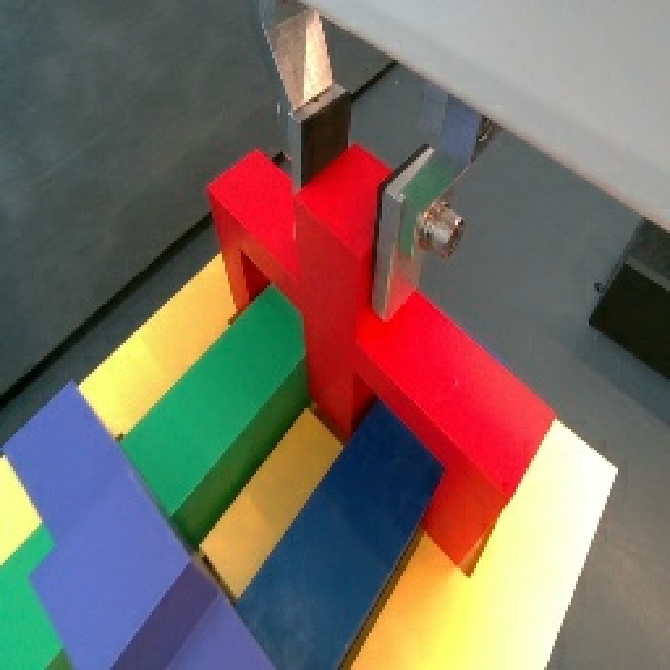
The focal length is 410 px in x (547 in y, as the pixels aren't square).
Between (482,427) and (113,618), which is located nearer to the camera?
(113,618)

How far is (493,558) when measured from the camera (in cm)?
17.8

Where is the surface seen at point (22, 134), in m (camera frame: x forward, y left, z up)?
(0.273, 0.205, 0.102)

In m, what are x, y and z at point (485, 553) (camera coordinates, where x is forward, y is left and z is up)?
(0.179, -0.069, -0.071)

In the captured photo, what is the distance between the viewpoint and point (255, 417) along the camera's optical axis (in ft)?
0.586

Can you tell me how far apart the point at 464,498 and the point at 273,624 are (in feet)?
0.246

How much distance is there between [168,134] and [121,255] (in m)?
0.082

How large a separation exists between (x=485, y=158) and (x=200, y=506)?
1.144 feet

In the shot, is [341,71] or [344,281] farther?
[341,71]

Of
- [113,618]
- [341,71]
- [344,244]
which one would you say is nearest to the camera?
[113,618]

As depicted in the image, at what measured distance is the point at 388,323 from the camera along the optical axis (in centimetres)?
15.2

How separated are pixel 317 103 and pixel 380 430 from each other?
100 millimetres

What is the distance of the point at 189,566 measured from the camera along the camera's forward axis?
10.7 centimetres

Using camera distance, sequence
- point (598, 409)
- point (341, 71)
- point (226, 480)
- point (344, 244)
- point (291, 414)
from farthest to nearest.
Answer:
point (341, 71), point (598, 409), point (291, 414), point (226, 480), point (344, 244)

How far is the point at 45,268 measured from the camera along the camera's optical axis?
0.925 ft

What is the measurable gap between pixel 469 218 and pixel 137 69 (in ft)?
0.924

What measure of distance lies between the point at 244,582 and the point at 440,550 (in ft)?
0.282

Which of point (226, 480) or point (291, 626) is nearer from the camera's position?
point (291, 626)

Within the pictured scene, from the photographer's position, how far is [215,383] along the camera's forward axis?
0.186 meters

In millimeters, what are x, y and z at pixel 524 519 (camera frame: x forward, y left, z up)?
(185, -90, -62)

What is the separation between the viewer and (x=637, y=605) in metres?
0.216

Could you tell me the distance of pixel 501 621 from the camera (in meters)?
0.166

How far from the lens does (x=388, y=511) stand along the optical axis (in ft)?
0.526
